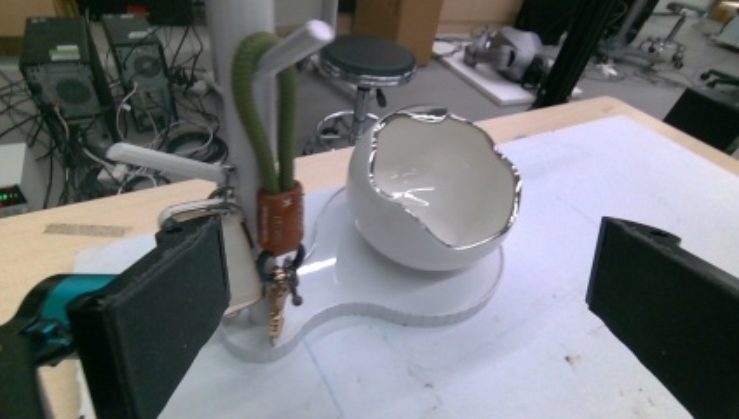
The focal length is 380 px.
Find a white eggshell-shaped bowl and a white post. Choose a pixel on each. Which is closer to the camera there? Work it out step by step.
White eggshell-shaped bowl: pixel (436, 191), depth ≈ 34.1 cm
White post: pixel (223, 46), depth ≈ 13.1 cm
Comparison: 13.1 < 34.1
Answer: white post
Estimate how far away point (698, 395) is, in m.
0.067
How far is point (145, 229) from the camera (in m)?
0.339
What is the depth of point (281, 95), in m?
0.141
